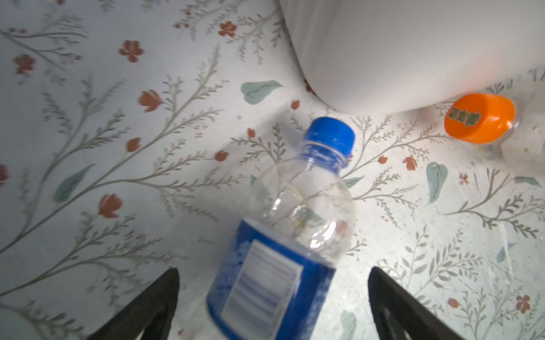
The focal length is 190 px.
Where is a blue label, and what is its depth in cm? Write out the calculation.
Position in the image: (267, 293)
Opposite edges: (219, 271), (318, 316)
Size in pixels = sqrt((318 - 219)^2 + (316 - 271)^2) = 109 px
True size ≈ 5.0 cm
Distance from the camera = focal length * true size / size in pixels = 190 * 5.0 / 109 = 8.7 cm
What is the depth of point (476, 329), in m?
0.146
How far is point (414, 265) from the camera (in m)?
0.147
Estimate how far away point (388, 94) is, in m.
0.109
